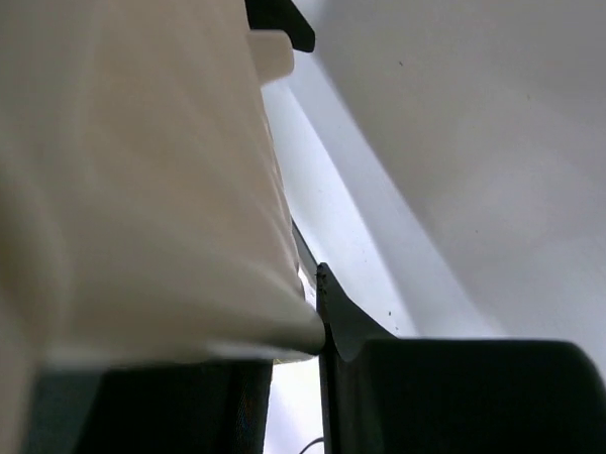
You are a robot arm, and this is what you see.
**Is the point at [304, 46] less than 10 centimetres from the camera?**
Nope.

**How far do you reckon the point at [587, 81] is from the point at [346, 232]?**
Measured point to point, the point at [587, 81] and the point at [346, 232] are 17.1 centimetres apart.

**Which of the point at [587, 81] and the point at [331, 70] is at the greater distance from the camera?**
In terms of distance to the camera, between the point at [587, 81] and the point at [331, 70] the larger belongs to the point at [331, 70].

**need distance the point at [304, 46] to the point at [573, 32]**
The vector from the point at [304, 46] to the point at [573, 32] has a length of 13.3 centimetres.

**Estimate depth: the point at [290, 156].**
The range from the camera to the point at [290, 156] is 32.1 centimetres.

